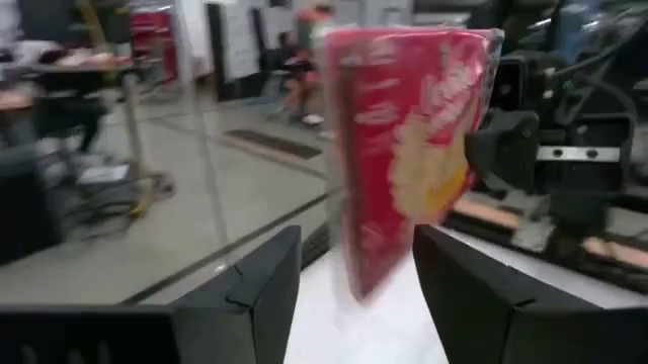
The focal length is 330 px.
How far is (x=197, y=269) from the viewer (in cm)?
188.9

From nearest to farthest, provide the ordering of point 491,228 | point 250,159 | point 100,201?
point 491,228 → point 100,201 → point 250,159

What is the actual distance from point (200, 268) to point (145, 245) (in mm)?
472

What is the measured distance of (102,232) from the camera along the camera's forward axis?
86.36 inches

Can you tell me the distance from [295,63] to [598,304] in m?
4.776

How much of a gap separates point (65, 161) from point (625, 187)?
2987 mm

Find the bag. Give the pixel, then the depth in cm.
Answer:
[410, 152], 14.5 cm

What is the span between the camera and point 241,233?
7.367ft

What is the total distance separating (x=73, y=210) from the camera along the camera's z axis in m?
2.308

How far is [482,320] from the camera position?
66 millimetres

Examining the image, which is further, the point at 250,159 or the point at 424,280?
the point at 250,159

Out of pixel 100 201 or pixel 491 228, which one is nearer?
pixel 491 228

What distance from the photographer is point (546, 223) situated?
685 millimetres

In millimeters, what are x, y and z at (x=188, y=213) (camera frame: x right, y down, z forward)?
(-1040, 215, 2470)

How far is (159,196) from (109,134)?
3.126ft

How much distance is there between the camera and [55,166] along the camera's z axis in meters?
2.177

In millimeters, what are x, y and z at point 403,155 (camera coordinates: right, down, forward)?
(33, -13, 141)

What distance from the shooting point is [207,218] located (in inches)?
95.08
